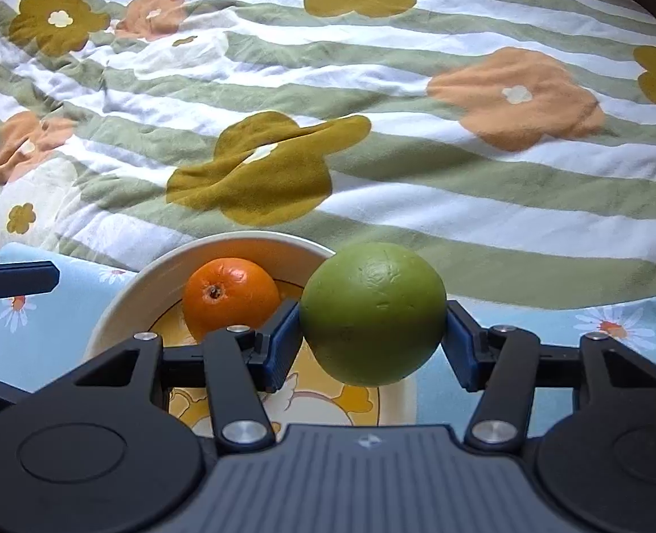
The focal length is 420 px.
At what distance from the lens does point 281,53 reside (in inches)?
28.96

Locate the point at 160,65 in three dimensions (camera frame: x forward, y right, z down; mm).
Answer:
(795, -375, -419)

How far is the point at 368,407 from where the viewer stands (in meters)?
0.224

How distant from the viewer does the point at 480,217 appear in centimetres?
49.0

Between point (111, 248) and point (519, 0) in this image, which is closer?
point (111, 248)

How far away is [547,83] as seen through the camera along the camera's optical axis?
1.895ft

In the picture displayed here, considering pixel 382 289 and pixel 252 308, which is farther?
pixel 252 308

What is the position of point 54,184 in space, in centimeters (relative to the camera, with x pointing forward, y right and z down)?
(65.3, -50.8, -13.0)

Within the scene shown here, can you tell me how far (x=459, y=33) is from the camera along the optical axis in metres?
0.690

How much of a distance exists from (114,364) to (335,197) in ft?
1.524

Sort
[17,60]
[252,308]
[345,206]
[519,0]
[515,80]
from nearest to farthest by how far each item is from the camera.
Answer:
[252,308], [345,206], [515,80], [519,0], [17,60]

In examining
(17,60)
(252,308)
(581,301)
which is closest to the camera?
(252,308)

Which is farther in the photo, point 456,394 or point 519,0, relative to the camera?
point 519,0

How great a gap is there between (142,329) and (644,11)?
1237mm

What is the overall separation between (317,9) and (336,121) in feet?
1.272

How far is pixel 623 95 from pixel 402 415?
689mm

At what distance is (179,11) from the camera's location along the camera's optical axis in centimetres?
89.9

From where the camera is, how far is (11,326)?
0.972 feet

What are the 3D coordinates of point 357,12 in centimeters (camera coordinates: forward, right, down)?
(76.1, 5.4, -51.9)

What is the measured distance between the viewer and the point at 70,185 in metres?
0.652

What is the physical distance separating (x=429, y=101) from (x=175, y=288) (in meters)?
0.499

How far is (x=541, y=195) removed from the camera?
48.9cm

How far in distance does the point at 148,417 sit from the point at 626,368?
9.3 cm
